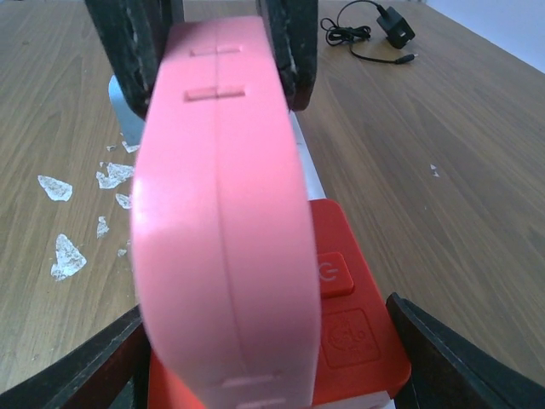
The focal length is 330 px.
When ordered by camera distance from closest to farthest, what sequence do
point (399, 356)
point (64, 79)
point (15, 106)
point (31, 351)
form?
point (399, 356)
point (31, 351)
point (15, 106)
point (64, 79)

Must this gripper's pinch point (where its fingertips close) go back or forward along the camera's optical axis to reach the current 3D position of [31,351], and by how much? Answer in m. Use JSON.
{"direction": "forward", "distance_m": 0.061}

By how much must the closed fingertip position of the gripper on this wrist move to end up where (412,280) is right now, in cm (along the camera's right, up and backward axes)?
(8.3, -1.2, -10.3)

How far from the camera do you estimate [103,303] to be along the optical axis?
17.6 centimetres

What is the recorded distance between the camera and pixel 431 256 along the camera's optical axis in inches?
8.35

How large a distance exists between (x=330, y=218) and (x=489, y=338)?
0.465ft

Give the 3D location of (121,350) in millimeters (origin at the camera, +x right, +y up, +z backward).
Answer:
(-32, -30, -69)

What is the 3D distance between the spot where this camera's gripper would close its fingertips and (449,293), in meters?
0.143

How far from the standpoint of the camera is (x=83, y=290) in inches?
7.10

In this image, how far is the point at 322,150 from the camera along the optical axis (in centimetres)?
28.3

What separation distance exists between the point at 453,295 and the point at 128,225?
8.03 inches

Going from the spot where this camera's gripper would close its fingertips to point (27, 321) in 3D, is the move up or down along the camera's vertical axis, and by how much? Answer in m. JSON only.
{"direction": "down", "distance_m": 0.026}

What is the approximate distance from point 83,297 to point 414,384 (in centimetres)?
16.8

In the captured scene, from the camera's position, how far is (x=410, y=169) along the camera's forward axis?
0.895ft

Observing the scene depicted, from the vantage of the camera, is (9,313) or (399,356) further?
(9,313)

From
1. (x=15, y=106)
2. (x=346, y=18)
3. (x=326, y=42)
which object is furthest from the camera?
(x=346, y=18)

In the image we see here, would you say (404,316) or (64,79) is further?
(64,79)

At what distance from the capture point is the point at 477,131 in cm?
31.9

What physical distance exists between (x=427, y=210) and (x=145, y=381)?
0.712 ft

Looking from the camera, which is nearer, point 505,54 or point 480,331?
point 480,331

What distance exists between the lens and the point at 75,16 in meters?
0.464

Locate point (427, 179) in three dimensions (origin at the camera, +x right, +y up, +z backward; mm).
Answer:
(123, 21, -265)

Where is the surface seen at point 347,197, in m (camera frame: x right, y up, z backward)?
(0.054, 0.006, -0.245)

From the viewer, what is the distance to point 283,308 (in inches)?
1.54

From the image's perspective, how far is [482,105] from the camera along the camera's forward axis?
35.7cm

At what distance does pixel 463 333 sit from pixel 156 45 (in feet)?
0.652

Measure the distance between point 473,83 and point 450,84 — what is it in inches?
1.24
